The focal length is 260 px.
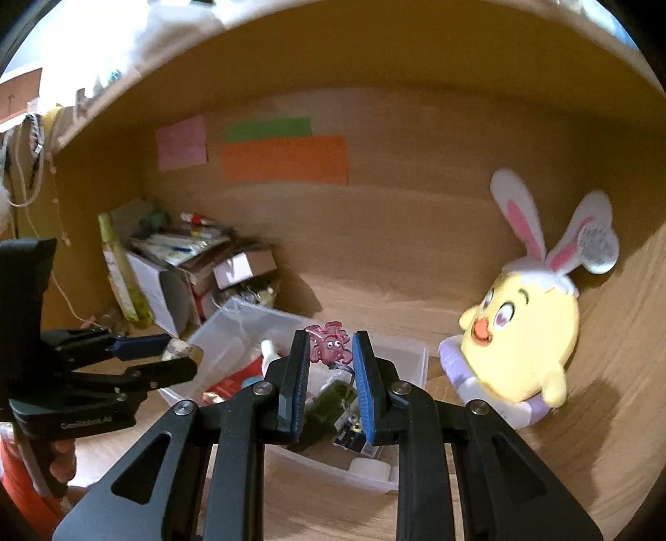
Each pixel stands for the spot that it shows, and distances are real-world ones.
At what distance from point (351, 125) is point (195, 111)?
0.27 m

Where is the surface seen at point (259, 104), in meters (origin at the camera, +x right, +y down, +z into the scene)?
(-0.097, -0.241, 0.294)

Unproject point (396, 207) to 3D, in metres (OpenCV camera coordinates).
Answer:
(0.086, -0.087, 0.310)

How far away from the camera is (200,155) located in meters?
0.37

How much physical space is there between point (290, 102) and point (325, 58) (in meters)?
0.13

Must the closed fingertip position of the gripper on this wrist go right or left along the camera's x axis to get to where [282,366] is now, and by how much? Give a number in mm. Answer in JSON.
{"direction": "left", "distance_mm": 19}

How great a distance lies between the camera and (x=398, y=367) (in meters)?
0.29

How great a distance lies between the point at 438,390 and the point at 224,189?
17.38 inches

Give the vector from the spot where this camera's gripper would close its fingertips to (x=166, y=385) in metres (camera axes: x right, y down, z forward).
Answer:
(-0.109, 0.037, 0.006)

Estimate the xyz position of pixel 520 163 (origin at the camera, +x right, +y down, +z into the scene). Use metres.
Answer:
(0.226, -0.133, 0.218)

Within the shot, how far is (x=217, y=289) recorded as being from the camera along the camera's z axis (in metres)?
0.38

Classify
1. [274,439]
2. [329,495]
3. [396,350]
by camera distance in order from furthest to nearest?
[396,350]
[329,495]
[274,439]

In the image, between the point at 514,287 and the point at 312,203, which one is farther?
the point at 312,203

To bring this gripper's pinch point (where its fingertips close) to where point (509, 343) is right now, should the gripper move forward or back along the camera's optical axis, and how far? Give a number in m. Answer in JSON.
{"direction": "forward", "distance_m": 0.063}

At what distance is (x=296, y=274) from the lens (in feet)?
1.37

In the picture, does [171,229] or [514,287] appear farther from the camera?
[171,229]

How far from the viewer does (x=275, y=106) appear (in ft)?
0.95

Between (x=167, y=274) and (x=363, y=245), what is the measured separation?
0.28 metres

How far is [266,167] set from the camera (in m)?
0.34

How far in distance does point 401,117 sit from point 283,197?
0.20 m

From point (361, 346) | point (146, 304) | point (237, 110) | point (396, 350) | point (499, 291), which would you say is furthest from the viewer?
point (146, 304)

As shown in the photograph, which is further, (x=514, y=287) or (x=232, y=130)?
(x=232, y=130)

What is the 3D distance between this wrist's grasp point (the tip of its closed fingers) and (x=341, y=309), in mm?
290

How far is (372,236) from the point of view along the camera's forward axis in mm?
342

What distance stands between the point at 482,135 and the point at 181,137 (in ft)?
1.54

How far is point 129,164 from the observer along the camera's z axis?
39.4cm

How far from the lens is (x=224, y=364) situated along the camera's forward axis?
31.4cm
